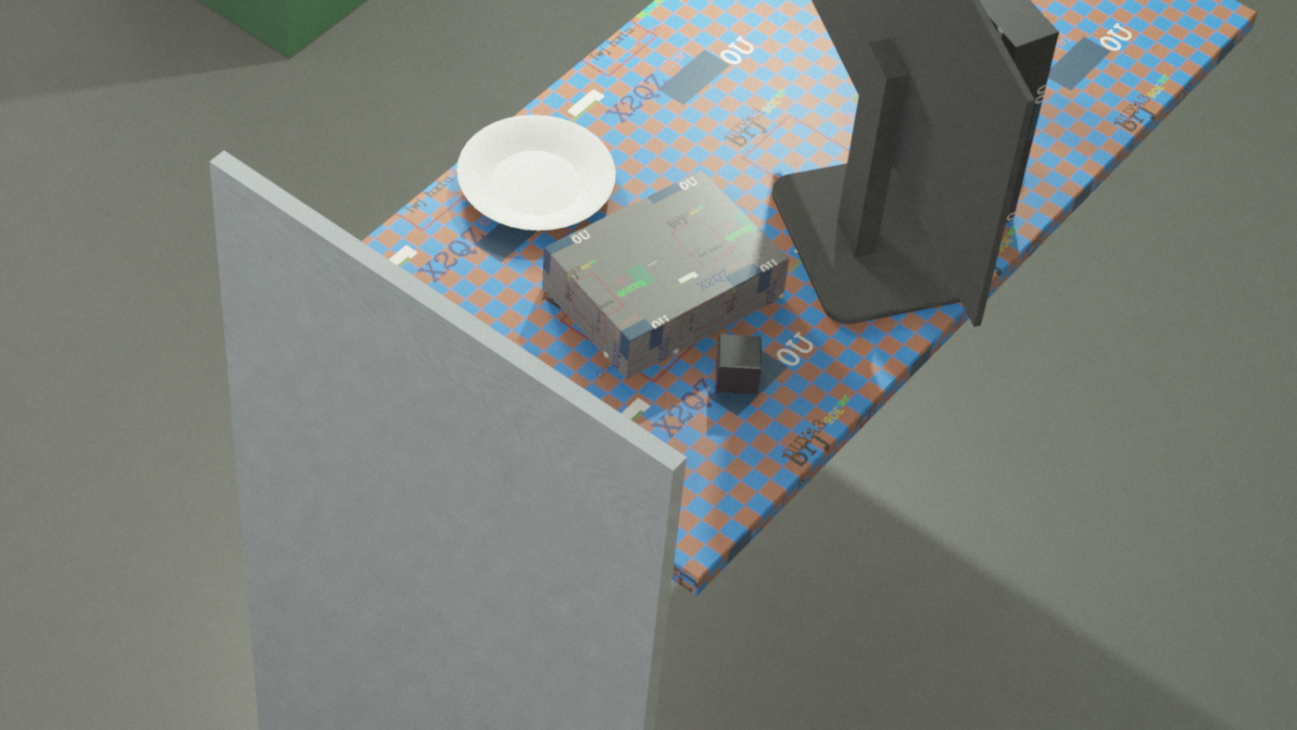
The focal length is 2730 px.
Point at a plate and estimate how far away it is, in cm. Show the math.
Pixel: (535, 172)
Endpoints: (458, 172), (614, 172)
Apparent size = 614 - 458 = 156 px
Physical size: about 17.2 cm
Distance from the camera = focal length * physical size / apparent size = 2730 * 17.2 / 156 = 301.0 cm
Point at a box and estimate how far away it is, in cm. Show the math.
Pixel: (664, 273)
Endpoints: (572, 320), (754, 224)
Apparent size = sqrt((754 - 572)^2 + (320 - 224)^2) = 206 px
Physical size: about 22.1 cm
Distance from the camera = focal length * physical size / apparent size = 2730 * 22.1 / 206 = 292.9 cm
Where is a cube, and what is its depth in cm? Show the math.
Pixel: (738, 364)
Endpoints: (737, 392), (740, 335)
Apparent size = sqrt((740 - 737)^2 + (392 - 335)^2) = 57 px
Physical size: about 5.9 cm
Distance from the camera = focal length * physical size / apparent size = 2730 * 5.9 / 57 = 282.6 cm
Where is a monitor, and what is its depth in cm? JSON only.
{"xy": [939, 149], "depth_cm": 272.3}
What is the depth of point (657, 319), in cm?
281.8
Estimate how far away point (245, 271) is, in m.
2.73
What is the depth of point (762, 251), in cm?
288.7
